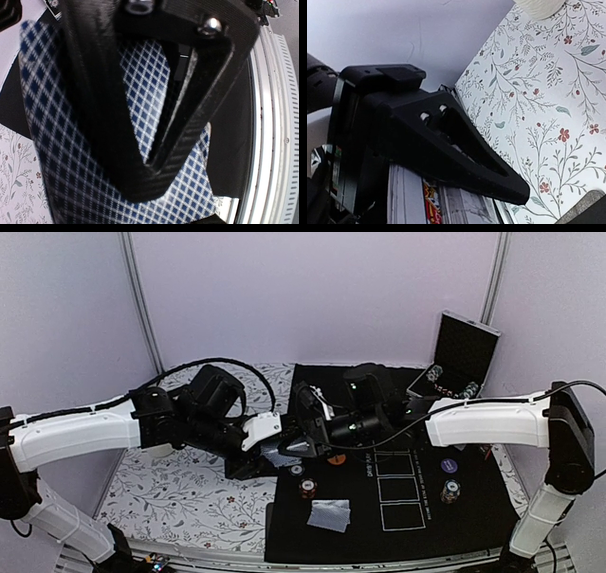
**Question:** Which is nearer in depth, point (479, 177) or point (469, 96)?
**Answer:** point (479, 177)

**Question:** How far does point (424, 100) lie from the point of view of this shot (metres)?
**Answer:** 0.113

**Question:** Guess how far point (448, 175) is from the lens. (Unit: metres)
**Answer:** 0.094

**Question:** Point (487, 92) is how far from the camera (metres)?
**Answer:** 0.475

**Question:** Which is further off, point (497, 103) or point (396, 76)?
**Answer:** point (497, 103)

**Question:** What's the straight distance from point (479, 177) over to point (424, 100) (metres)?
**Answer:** 0.046

